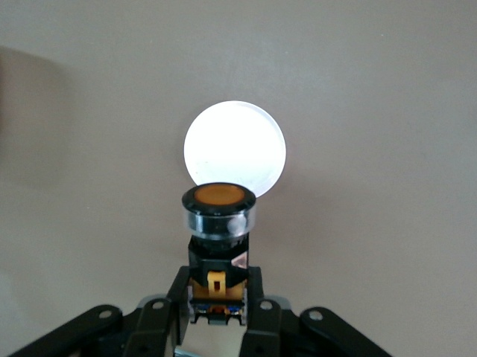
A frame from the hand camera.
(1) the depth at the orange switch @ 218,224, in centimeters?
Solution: 13.0 cm
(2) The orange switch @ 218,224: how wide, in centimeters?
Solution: 3.2 cm
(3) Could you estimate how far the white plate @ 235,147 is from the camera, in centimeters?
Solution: 53.5 cm
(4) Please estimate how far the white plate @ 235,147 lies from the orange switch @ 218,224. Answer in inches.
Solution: 16.2 in
